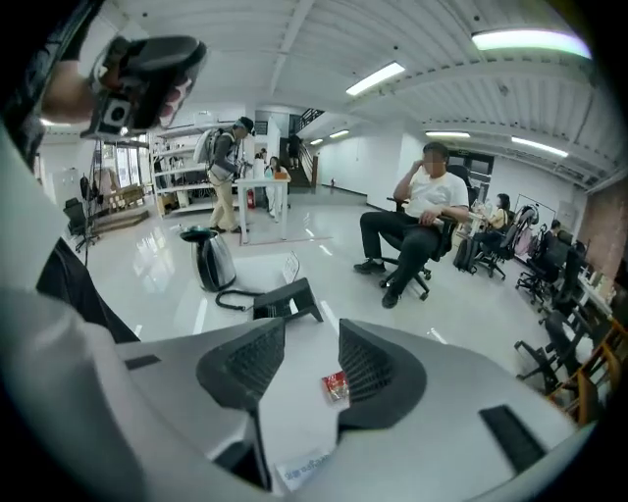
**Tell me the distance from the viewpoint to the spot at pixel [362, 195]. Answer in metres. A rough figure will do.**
4.9 metres

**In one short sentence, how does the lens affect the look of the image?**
The wide fisheye lens bends the scene and leaves the corners dark.

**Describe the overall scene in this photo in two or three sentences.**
A gripper's two dark, textured fingers reach over a pale surface with a small red packet between them, and an electric kettle stands further back. Beyond is a large white room with a glossy floor, where a person in a white T-shirt sits on an office chair and another person wearing a cap and backpack stands near a table. More people, chairs and desks are on the right, and shelves are on the left.

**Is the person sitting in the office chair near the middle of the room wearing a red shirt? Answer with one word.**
No

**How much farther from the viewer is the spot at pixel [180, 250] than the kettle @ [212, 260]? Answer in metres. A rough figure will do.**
1.0 metres

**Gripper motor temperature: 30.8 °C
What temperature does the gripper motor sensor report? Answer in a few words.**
30.8 °C

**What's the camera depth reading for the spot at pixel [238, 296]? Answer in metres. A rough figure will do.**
0.5 metres

